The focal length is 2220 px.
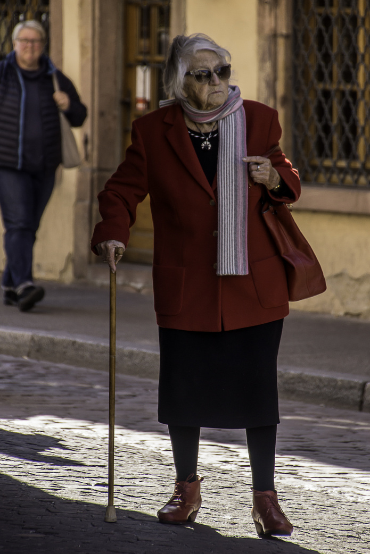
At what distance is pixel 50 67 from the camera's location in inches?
714

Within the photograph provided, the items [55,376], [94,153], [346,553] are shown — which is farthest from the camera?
[94,153]

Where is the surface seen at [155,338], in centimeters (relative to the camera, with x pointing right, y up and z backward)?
(-21, -44, -1583)

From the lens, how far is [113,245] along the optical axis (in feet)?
27.2

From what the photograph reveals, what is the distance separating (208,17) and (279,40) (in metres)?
0.98

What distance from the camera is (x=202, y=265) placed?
831 centimetres

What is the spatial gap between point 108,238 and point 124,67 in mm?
13424

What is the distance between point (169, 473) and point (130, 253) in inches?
467

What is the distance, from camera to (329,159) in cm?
1873

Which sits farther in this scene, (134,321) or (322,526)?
(134,321)

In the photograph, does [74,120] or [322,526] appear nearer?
[322,526]

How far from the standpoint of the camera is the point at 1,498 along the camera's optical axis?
8752 millimetres

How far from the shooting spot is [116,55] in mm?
21403

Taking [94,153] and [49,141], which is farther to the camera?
[94,153]

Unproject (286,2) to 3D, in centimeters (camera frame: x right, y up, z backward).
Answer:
(85, 231, -1870)

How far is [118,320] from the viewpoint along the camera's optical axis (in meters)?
17.5

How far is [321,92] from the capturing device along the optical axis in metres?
18.7

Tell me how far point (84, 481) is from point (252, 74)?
1014 centimetres

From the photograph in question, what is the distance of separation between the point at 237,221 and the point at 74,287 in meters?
13.2

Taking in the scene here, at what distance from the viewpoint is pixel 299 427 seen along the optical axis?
39.5 ft

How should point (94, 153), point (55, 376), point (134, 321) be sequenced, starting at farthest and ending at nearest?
point (94, 153) > point (134, 321) > point (55, 376)

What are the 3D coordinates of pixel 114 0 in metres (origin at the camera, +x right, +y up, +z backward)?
(-0.67, 2.64, -21.22)

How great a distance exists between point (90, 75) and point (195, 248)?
13.0m
